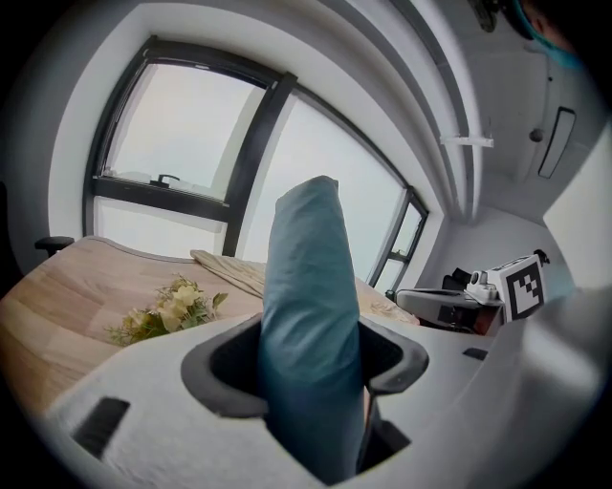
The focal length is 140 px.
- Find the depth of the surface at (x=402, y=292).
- About 16.6 cm.
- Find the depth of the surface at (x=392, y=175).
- About 133.2 cm.
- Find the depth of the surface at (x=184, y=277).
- About 35.3 cm.
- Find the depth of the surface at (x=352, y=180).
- About 113.2 cm.
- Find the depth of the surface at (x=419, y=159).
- About 95.5 cm.
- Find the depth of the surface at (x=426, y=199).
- About 156.2 cm.
